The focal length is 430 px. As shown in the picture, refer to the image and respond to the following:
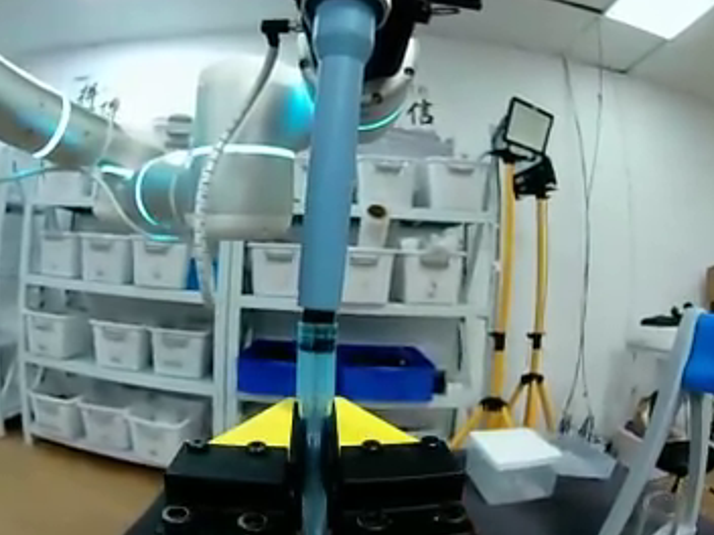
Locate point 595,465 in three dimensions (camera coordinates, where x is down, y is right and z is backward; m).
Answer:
(0.286, 0.349, -0.502)

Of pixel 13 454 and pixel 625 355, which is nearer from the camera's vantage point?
pixel 13 454

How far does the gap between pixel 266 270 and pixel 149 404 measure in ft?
3.221

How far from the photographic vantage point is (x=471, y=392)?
1.916m

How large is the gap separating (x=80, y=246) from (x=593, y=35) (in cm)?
330.1

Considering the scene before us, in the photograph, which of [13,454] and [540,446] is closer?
[540,446]

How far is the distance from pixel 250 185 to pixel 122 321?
2300 millimetres

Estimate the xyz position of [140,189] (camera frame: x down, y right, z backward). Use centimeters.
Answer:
(-10.5, -29.2, -52.2)

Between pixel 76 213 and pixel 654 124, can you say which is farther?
pixel 654 124

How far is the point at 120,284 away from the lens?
5.910 feet

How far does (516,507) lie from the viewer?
472mm

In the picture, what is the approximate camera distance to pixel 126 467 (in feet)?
5.898

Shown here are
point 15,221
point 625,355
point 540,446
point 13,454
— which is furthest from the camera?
point 625,355

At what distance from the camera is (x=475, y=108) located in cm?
244.5

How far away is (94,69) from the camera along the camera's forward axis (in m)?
2.333

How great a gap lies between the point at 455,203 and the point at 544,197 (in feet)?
1.643

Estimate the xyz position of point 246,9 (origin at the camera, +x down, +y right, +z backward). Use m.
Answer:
(-1.556, -0.638, -2.180)

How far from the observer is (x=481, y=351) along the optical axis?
2278 millimetres

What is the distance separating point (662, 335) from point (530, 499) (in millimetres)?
1995

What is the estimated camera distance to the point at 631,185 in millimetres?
2507

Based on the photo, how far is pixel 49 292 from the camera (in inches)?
87.68

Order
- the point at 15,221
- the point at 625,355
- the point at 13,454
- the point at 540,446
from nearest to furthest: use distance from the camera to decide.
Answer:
1. the point at 540,446
2. the point at 13,454
3. the point at 15,221
4. the point at 625,355

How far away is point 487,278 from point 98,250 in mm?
1981
